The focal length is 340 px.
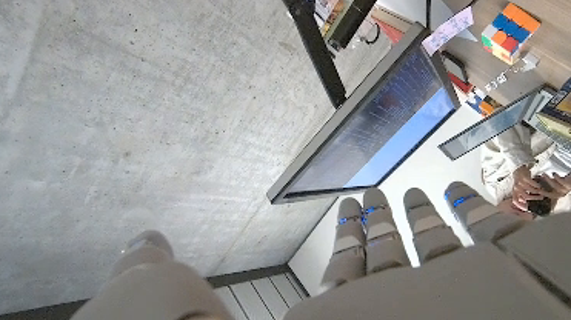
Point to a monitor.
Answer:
(376, 128)

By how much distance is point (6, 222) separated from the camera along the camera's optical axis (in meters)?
1.08

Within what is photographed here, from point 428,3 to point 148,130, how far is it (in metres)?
0.93

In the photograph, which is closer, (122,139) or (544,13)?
(544,13)

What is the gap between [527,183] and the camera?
114.3 cm

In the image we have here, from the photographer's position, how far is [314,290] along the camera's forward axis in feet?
8.02

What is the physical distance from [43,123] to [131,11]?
1.213ft

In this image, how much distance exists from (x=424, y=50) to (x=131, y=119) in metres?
0.92

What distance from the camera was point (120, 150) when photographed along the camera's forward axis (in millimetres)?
1174

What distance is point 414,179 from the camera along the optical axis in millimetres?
2149

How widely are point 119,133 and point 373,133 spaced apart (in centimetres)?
83.3

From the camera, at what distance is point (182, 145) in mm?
1317

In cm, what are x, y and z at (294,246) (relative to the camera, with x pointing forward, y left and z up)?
(254.5, -8.0, -61.0)

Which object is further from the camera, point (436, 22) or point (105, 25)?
point (105, 25)

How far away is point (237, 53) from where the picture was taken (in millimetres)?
1214

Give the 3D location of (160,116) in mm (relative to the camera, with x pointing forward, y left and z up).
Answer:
(1182, 410, 130)

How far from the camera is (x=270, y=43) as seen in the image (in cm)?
127.3
